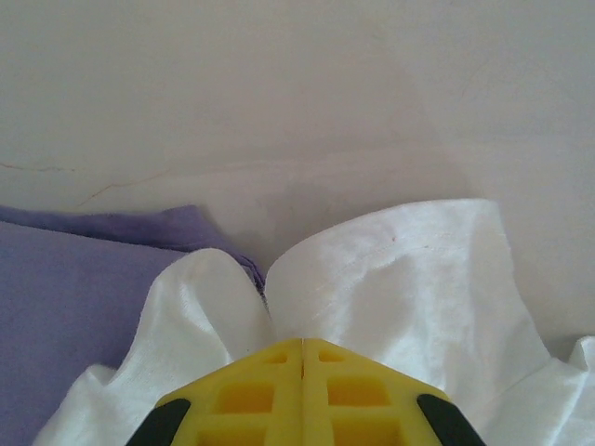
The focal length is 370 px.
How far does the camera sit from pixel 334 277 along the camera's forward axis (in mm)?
151

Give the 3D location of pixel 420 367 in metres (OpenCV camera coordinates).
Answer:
(0.053, 0.063, 0.158)

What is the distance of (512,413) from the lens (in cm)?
17.2

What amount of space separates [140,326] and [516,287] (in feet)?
0.542

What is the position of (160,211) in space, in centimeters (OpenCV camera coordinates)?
(-6.4, -0.5, 17.0)

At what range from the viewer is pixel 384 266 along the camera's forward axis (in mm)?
157

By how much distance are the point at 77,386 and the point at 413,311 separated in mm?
135

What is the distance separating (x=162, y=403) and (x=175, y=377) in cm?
7.7

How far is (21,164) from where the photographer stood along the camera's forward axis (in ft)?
0.557

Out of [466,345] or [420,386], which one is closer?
[420,386]

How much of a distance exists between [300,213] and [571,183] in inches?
5.04

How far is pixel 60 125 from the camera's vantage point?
170 millimetres

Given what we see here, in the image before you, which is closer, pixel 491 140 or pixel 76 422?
pixel 76 422

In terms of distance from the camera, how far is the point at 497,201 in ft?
0.559

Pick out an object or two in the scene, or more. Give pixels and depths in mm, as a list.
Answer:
- lavender shirt [75, 288]: 141 mm

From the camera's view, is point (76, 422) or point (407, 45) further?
point (407, 45)

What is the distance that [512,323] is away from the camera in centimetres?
17.2

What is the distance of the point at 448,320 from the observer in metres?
0.166
